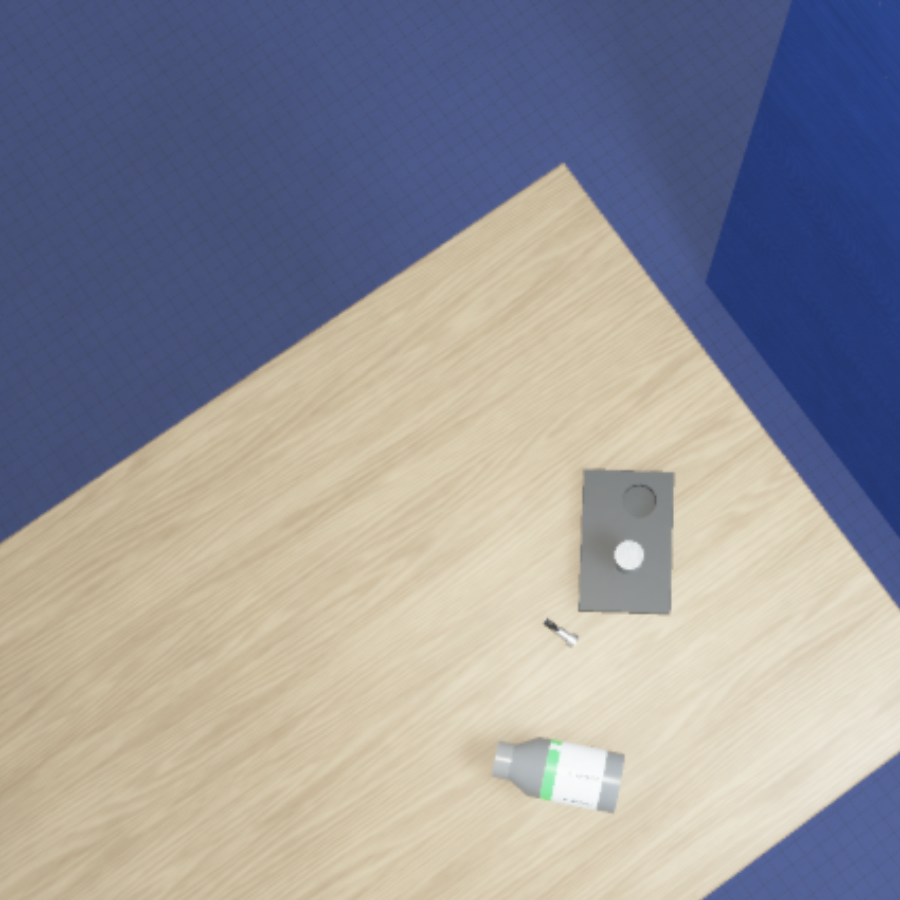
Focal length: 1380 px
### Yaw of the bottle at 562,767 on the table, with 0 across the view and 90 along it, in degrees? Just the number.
12

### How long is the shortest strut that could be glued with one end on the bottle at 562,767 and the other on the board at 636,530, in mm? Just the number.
109

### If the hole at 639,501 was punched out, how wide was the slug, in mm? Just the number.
29

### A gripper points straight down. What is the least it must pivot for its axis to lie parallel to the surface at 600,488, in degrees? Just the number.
90

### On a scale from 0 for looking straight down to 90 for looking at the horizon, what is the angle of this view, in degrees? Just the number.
13

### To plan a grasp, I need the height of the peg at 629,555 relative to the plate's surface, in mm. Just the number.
36

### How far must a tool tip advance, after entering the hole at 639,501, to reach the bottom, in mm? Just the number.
9

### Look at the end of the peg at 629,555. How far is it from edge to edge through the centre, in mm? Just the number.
23

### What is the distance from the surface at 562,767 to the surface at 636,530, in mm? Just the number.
209

